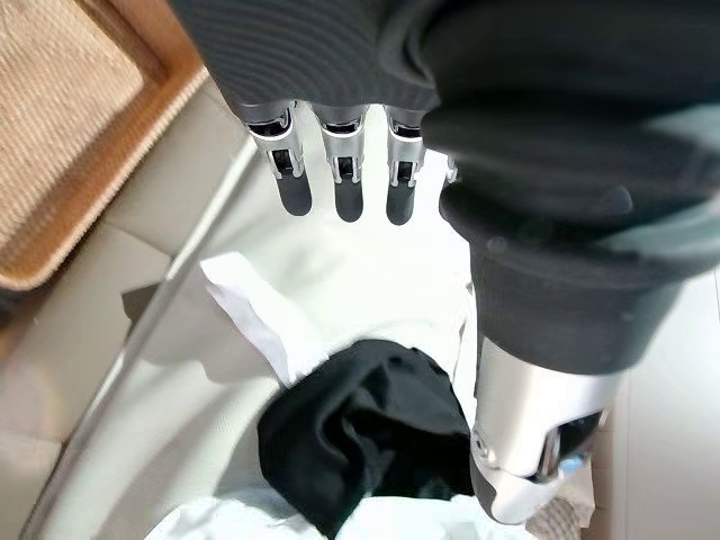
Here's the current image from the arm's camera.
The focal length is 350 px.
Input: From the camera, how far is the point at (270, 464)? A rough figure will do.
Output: The point at (270, 464) sits about 13 inches away.
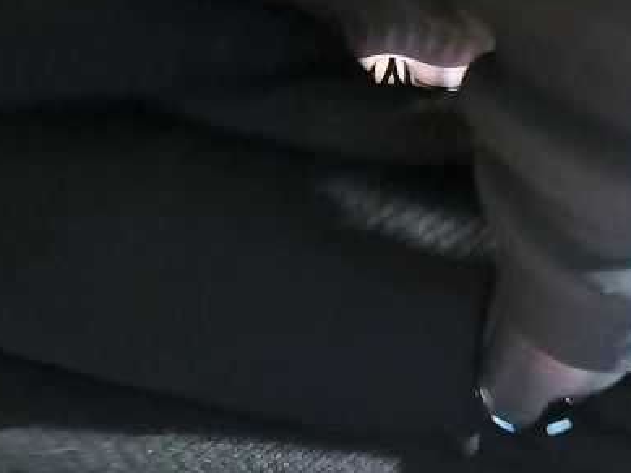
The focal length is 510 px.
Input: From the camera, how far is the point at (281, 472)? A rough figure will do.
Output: The point at (281, 472) sits about 3 inches away.
